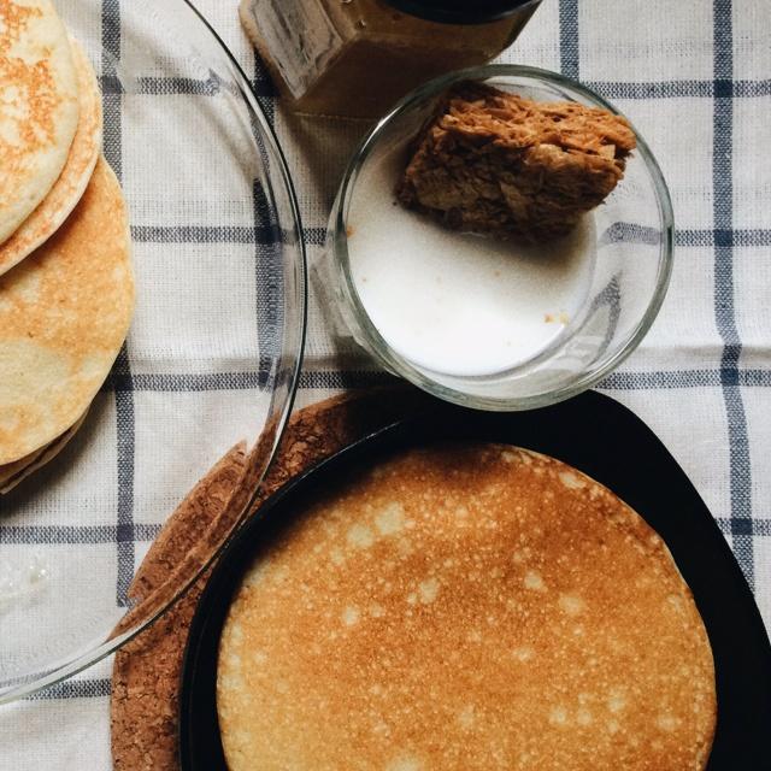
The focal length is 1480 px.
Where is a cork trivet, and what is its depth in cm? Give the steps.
Pixel: (198, 510)
Edge pixels: (115, 766), (346, 394)
Apparent span = √((346 − 115)² + (766 − 394)²) = 438 px
True span ≈ 12.1 cm
Distance from the camera = focal length × true span ÷ apparent span = 1480 × 12.1 ÷ 438 = 40.9 cm
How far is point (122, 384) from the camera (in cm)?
41.4
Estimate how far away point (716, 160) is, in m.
0.433
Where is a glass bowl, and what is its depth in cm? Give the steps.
Pixel: (607, 284)
Edge pixels: (340, 188), (655, 313)
Apparent span = √((655 − 340)² + (313 − 188)²) = 339 px
True span ≈ 9.1 cm
Distance from the camera = focal length × true span ÷ apparent span = 1480 × 9.1 ÷ 339 = 39.7 cm
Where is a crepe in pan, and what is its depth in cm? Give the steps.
Pixel: (466, 629)
Edge pixels: (224, 629), (701, 629)
Apparent span = 701 − 224 = 477 px
True span ≈ 13.1 cm
Distance from the camera = focal length × true span ÷ apparent span = 1480 × 13.1 ÷ 477 = 40.6 cm
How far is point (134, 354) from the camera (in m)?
0.414
